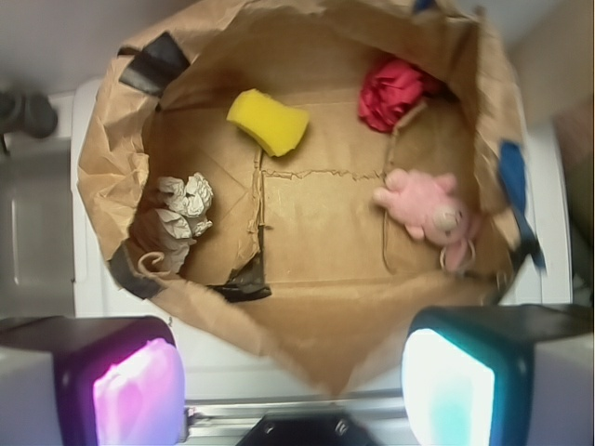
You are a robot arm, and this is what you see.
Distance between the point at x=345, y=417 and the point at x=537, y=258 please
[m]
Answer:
About 0.194 meters
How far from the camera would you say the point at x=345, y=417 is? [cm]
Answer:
About 24.9 centimeters
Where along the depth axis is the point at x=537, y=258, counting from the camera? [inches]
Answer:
About 5.5 inches
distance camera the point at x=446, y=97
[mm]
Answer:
About 249 millimeters
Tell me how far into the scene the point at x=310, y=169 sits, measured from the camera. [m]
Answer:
About 0.263 meters
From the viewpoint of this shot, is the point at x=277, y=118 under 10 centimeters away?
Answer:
No
